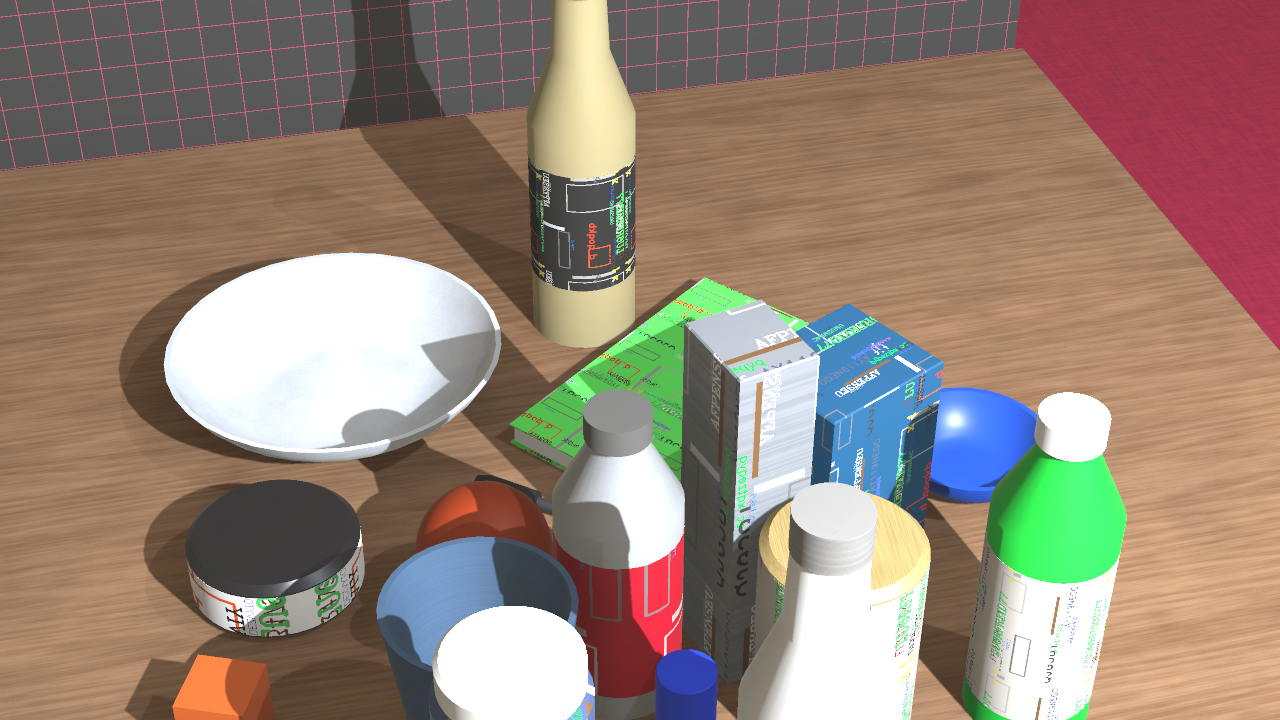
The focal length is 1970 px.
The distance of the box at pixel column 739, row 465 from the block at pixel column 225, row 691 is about 0.253 m.
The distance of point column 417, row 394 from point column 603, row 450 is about 0.288 m.
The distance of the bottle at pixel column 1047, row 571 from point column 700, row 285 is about 0.385 m.
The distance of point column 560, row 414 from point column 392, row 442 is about 0.102 m.
